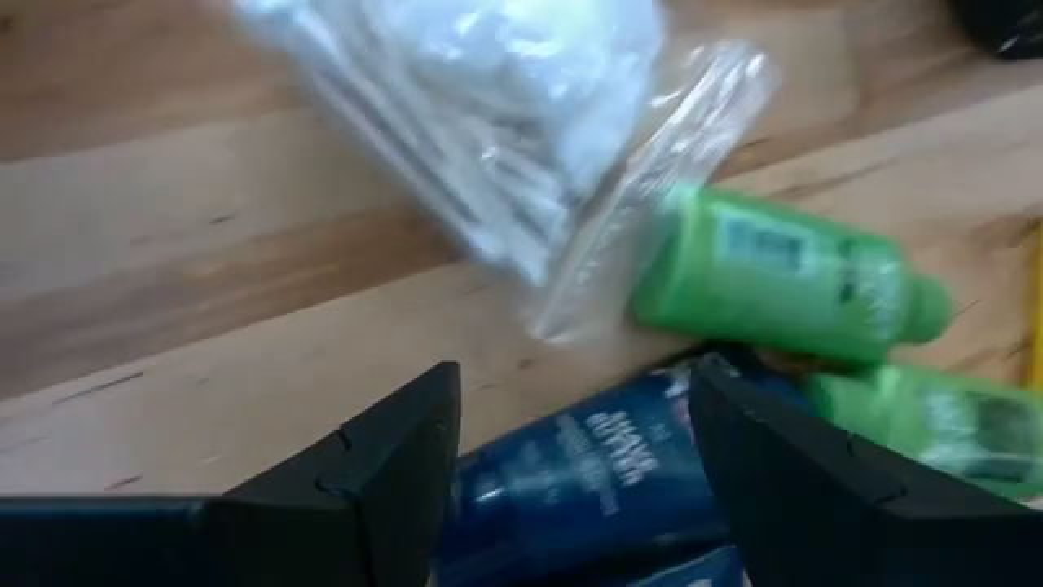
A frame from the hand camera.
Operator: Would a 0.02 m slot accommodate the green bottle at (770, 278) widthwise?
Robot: No
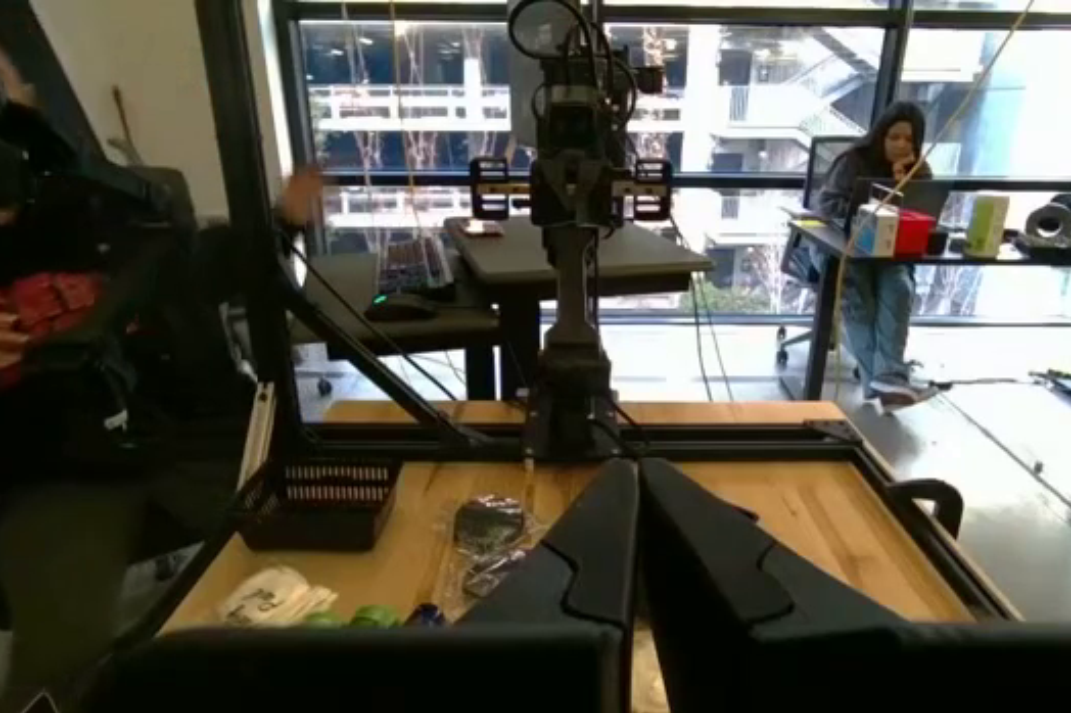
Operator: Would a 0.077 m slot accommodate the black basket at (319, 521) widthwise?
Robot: No
